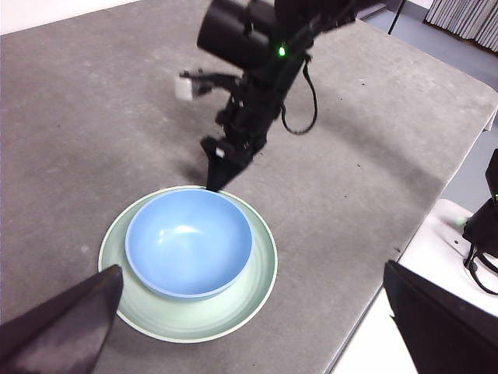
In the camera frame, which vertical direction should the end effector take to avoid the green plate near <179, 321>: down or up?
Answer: up
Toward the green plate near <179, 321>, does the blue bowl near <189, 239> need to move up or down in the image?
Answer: down
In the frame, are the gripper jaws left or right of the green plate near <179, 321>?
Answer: right
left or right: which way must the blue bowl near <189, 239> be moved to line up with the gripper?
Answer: right
